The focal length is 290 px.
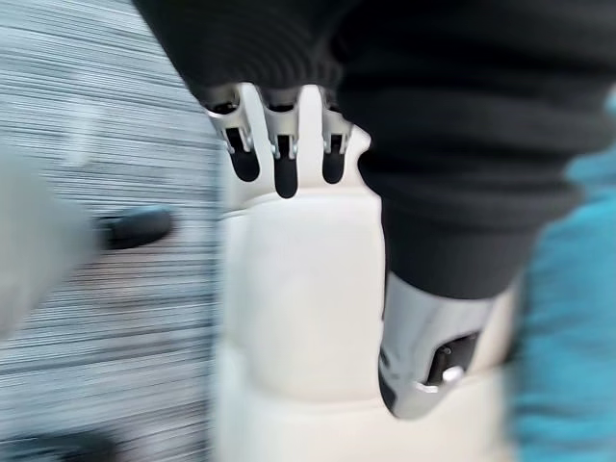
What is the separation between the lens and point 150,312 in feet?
1.75

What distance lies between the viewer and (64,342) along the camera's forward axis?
482 millimetres

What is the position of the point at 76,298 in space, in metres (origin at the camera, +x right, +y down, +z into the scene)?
(-0.404, 0.103, 0.493)

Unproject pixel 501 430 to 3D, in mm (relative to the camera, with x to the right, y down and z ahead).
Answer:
(211, 219, 331)

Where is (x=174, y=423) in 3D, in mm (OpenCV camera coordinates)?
(-263, 344, 542)

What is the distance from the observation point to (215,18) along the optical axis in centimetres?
6.1

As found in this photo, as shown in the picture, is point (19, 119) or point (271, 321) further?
point (19, 119)

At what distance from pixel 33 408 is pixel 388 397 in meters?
0.64

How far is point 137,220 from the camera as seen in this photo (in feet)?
1.64

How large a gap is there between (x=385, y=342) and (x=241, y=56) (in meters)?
0.08

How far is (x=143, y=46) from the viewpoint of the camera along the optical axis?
559mm

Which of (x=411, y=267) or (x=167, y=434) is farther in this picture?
(x=167, y=434)

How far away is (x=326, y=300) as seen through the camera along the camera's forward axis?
0.27m

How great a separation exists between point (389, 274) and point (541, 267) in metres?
0.34

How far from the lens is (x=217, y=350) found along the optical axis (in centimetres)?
57.7

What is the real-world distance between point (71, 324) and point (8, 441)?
0.20 metres

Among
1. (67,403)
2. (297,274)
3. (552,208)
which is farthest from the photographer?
(67,403)

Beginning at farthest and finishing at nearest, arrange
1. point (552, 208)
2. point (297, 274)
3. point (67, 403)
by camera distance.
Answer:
point (67, 403)
point (297, 274)
point (552, 208)

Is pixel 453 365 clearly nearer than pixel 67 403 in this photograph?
Yes

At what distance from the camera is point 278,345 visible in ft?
0.94

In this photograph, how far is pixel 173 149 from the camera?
0.57 meters

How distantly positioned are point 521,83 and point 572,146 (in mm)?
16
